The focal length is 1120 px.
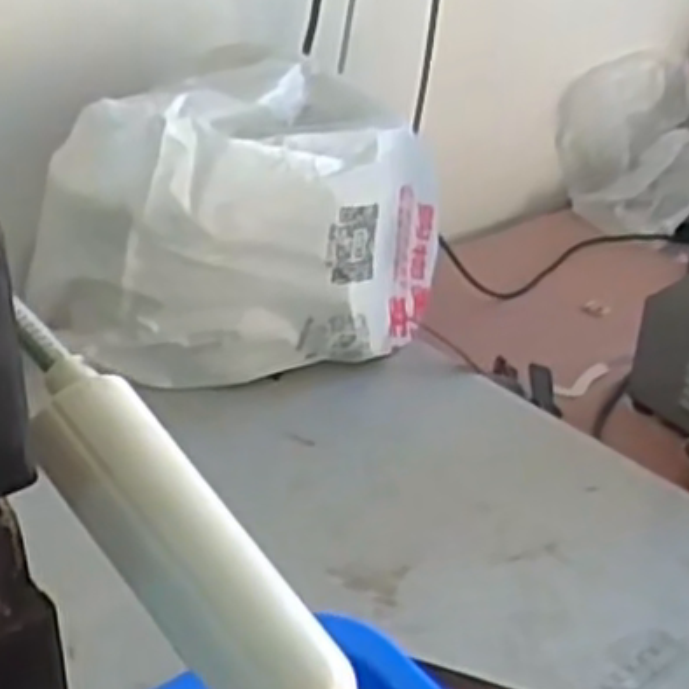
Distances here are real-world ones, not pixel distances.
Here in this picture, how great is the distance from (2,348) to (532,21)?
1.052m

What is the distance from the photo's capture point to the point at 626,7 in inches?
47.00

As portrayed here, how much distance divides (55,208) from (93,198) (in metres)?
0.048

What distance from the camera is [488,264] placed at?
1092 millimetres

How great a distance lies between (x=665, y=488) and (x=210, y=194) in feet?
1.098

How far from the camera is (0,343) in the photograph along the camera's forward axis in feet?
0.579

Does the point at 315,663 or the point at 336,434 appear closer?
the point at 315,663

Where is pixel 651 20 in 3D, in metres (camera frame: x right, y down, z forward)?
(0.333, -0.351, 1.212)

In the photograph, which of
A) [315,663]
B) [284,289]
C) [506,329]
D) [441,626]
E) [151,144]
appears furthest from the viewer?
[506,329]

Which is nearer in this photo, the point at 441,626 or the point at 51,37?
the point at 441,626

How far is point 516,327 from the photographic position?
3.241 ft

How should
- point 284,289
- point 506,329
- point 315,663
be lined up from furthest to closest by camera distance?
point 506,329, point 284,289, point 315,663

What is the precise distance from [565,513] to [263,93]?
13.10 inches

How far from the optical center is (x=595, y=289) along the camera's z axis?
3.358 feet

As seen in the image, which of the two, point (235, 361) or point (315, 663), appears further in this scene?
point (235, 361)

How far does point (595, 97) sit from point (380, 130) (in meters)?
0.507

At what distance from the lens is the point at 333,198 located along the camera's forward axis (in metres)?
0.722

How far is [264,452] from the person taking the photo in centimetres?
71.3

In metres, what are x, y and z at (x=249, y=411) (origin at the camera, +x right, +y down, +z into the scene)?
(-0.063, 0.046, 0.761)

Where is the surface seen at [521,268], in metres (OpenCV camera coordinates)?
(0.172, -0.073, 1.082)

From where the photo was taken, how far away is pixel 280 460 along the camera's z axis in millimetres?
709

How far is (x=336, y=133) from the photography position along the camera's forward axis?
745mm

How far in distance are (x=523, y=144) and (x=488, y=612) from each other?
699mm
